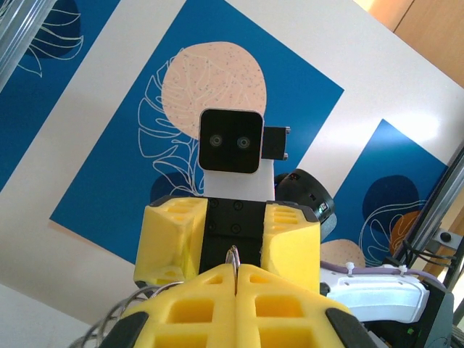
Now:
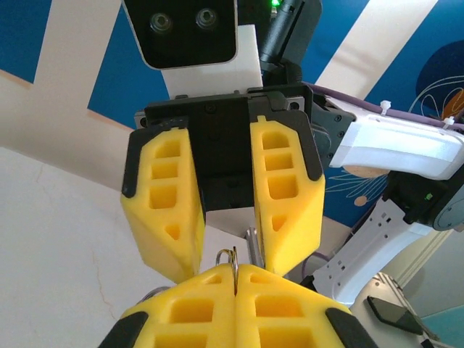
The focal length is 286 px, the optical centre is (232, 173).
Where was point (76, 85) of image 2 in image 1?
[44, 196]
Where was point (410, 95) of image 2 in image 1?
[359, 219]
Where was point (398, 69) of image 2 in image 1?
[344, 196]
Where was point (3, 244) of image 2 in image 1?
out of view
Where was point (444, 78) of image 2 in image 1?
[384, 206]
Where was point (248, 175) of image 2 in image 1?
moved
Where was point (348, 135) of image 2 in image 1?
hidden
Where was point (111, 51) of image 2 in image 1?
[86, 168]
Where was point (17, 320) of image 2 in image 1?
out of view
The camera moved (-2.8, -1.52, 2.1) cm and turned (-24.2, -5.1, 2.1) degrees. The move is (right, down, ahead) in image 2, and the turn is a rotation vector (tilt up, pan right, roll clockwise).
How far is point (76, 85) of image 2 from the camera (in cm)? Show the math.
In image 1: (44, 196)
Lens distortion: small
Without the rotation = (44, 196) rotated by (24.2, 5.1, -2.1) degrees = (69, 80)
Shift in x = 69 - 76 = -7 px, too small to triangulate
Estimated depth ~ 59.7 cm
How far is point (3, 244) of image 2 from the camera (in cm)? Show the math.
In image 1: out of view, so can't triangulate
Estimated depth ~ 42.7 cm
